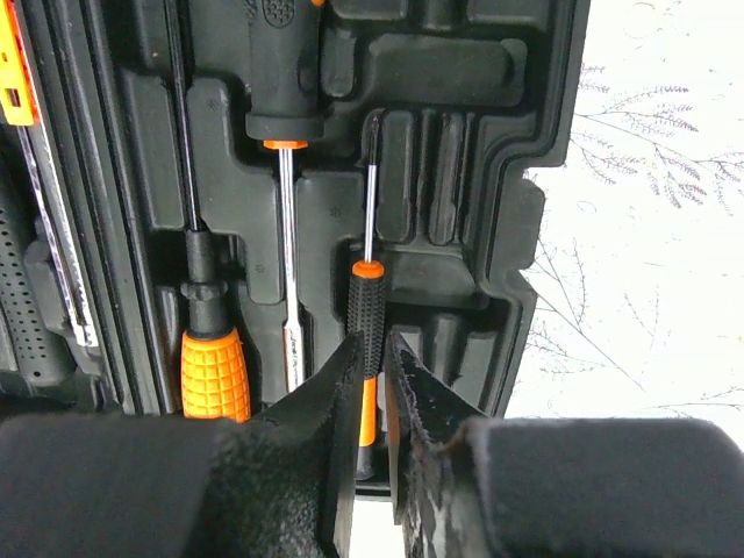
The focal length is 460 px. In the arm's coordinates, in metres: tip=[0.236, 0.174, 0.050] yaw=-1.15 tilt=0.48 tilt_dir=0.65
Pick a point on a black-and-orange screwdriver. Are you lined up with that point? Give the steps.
Black-and-orange screwdriver: pixel (365, 319)
Spot straight below the gripper: (380, 313)
Offset right in the picture ~ -0.005 m
Offset up in the picture ~ -0.001 m
Picture right, in the arm's axes = (cos(yaw), sin(yaw)) = (cos(-1.15), sin(-1.15)) = (0.408, -0.913)
Picture up, in the arm's axes = (-sin(yaw), cos(yaw)) = (0.913, 0.408)
Move = offset right * picture right + offset up * picture up = -0.005 * (0.408, -0.913) + (-0.001) * (0.913, 0.408) = (-0.003, 0.004) m
New position = tip + move = (0.236, 0.174) + (-0.003, 0.004) = (0.233, 0.178) m
Length of the move = sqrt((-0.003)**2 + 0.004**2) = 0.005 m
Lined up (within 0.02 m)? 0.005 < 0.02, so yes
